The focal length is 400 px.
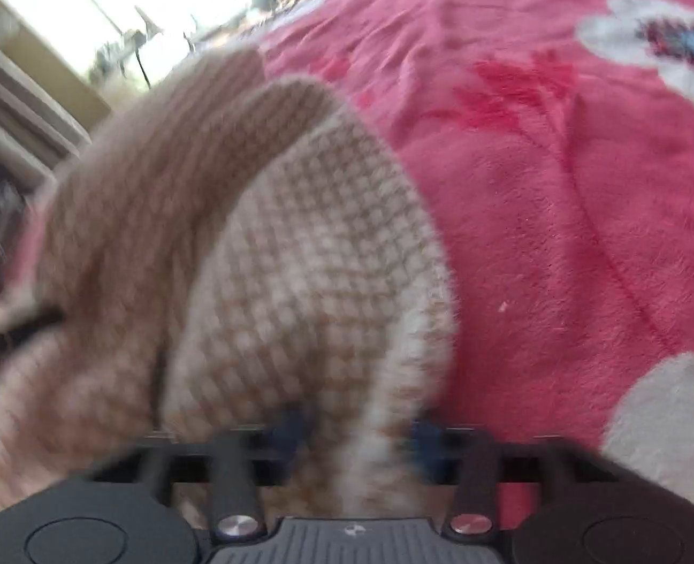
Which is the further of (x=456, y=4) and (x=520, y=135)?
(x=456, y=4)

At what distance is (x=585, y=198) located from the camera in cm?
16.8

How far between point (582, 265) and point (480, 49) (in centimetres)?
21.3

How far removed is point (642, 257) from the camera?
0.462 feet

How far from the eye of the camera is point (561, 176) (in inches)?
7.13

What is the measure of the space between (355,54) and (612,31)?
236mm

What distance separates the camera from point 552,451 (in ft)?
0.249

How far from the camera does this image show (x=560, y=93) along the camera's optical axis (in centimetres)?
21.1

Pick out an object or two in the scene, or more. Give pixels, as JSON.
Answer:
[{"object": "coat", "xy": [305, 269]}]

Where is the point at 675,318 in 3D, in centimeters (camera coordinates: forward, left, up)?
(12.2, -13.3, -1.1)

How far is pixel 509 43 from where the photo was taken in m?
0.261

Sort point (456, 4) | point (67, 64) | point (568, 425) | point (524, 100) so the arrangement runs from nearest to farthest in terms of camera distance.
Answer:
point (568, 425), point (524, 100), point (456, 4), point (67, 64)

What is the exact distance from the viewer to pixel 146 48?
1.627 metres

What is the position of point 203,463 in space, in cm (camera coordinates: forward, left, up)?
(7.8, 3.2, -3.9)

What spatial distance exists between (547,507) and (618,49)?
1.030 ft

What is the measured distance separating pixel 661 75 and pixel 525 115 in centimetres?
11.7

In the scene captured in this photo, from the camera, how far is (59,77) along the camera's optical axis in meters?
1.397

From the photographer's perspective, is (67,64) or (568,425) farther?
(67,64)
